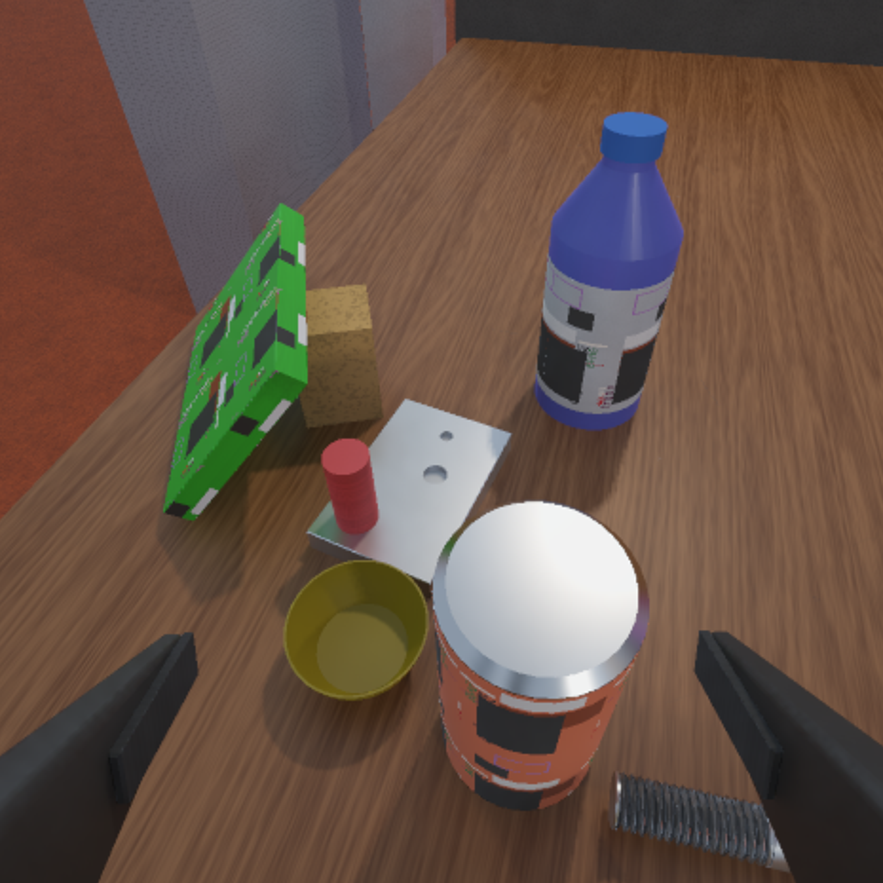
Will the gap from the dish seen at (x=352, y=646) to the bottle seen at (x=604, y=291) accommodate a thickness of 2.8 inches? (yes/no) yes
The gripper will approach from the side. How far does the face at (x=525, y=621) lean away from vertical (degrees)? 90°
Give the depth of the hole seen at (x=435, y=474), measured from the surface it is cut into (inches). 0.2 inches
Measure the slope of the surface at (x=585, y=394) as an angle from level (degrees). 90°
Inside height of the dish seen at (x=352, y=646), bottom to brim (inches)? 0.9 inches
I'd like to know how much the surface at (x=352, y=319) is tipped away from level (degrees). 1°
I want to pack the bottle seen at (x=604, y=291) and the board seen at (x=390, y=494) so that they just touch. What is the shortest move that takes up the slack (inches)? 1.5 inches
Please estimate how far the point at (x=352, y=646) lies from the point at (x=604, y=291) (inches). 8.5 inches
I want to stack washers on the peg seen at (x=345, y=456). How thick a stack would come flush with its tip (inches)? 1.9 inches
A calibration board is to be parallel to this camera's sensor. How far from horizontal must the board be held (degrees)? 42°
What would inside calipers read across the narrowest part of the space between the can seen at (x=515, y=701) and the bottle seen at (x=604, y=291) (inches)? 5.9 inches
